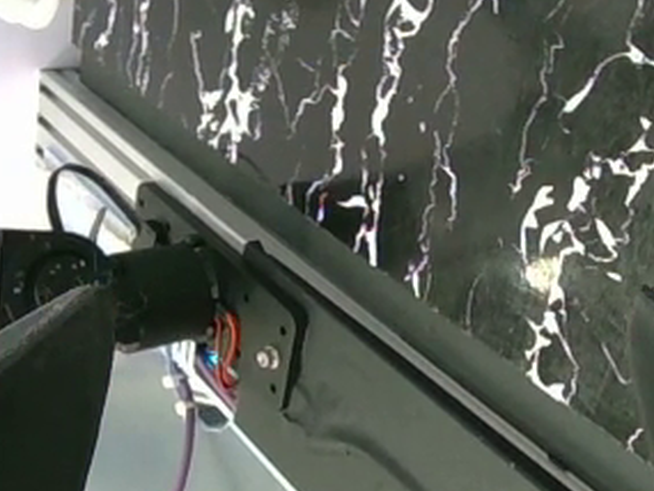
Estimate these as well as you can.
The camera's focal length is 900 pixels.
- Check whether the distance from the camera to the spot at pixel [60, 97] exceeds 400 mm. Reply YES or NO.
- YES
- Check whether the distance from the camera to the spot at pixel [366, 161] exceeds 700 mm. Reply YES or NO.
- NO
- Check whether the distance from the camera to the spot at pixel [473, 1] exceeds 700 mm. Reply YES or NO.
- NO
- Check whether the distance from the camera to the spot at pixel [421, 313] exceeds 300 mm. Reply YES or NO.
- YES
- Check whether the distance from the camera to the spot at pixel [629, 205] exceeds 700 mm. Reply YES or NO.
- NO
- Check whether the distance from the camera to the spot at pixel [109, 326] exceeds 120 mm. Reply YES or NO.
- YES
